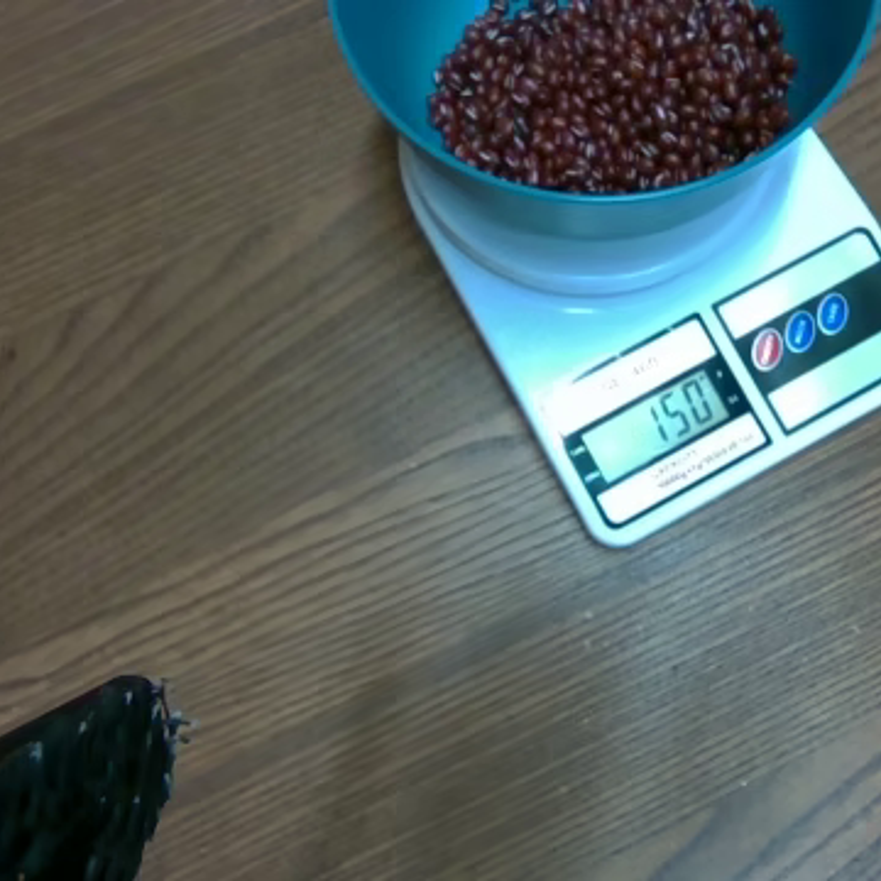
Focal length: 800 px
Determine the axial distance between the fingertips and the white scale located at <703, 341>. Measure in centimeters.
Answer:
21.1
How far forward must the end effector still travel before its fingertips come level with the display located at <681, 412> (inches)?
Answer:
7.7
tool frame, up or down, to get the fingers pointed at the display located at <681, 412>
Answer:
down
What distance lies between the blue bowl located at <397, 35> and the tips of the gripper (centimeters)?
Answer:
24.9
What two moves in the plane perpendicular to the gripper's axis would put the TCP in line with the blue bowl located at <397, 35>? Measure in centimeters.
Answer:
left 5.4, up 7.8
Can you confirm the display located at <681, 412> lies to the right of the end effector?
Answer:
Yes.
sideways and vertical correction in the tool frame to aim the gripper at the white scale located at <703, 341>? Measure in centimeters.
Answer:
right 5.5, down 2.4
